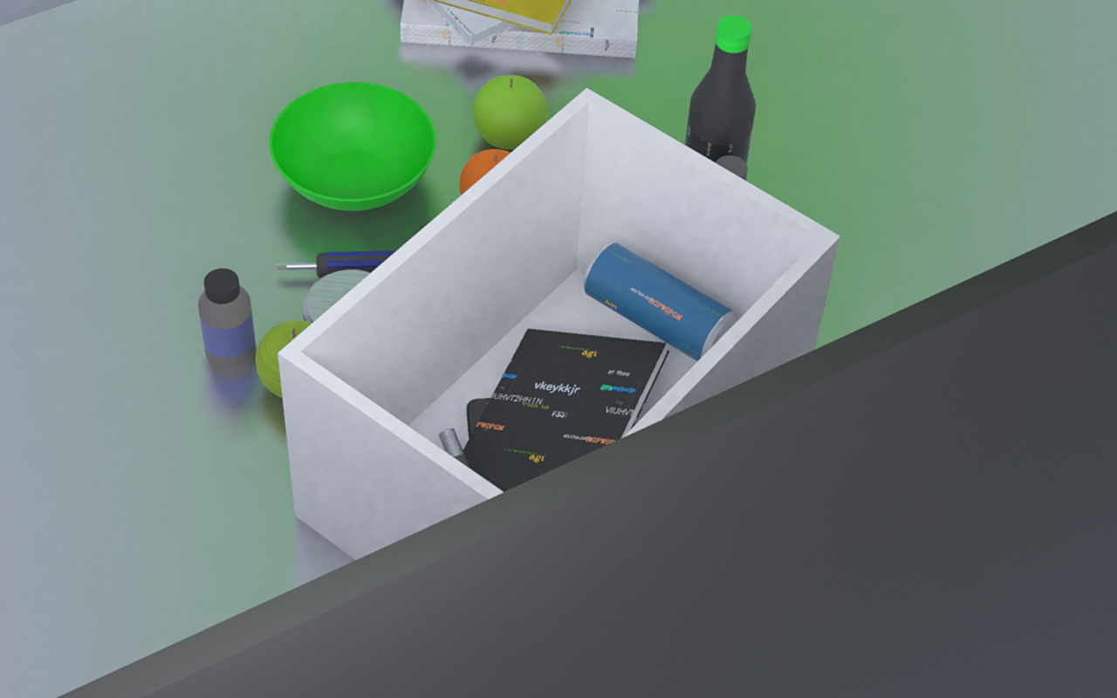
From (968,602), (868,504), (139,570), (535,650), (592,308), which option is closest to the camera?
(535,650)

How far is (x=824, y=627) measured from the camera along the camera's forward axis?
1.388m

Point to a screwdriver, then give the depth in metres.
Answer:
[340,262], 1.849 metres

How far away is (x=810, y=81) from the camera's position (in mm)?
2059

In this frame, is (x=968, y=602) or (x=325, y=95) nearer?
(x=968, y=602)

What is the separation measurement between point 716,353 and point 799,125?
53.6cm

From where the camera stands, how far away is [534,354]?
178.2cm

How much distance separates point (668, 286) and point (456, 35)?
46.8 centimetres

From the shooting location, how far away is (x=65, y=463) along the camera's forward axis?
5.664 feet

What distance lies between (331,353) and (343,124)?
45.3 cm

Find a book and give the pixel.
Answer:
(561,403)

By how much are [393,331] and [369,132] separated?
0.386 meters

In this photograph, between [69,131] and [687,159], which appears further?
[69,131]

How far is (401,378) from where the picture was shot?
1702 mm

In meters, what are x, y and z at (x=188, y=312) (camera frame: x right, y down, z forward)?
(-0.335, -0.033, 1.836)

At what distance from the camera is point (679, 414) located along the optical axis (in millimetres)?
1105

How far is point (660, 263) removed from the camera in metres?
1.793

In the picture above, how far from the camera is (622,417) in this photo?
169.8cm

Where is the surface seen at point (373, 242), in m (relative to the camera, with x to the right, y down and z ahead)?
(-0.174, -0.099, 1.898)
